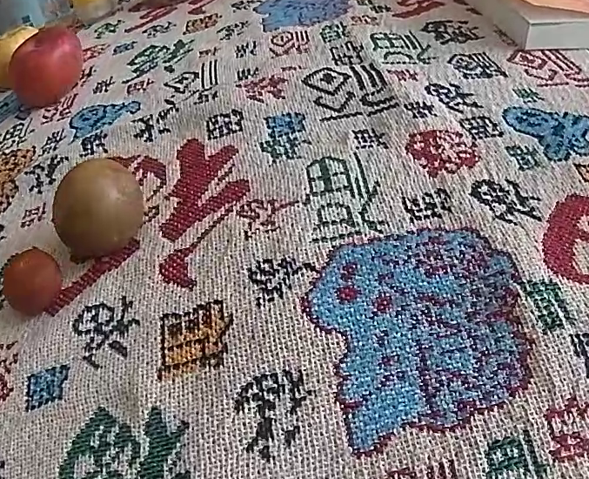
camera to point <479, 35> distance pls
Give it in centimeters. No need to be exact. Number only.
39

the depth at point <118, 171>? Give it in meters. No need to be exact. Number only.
0.26

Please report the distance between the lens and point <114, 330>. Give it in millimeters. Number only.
236

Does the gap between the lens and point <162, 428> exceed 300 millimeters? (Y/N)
N.

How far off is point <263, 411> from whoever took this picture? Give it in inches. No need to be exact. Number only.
8

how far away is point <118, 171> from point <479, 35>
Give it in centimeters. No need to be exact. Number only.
29

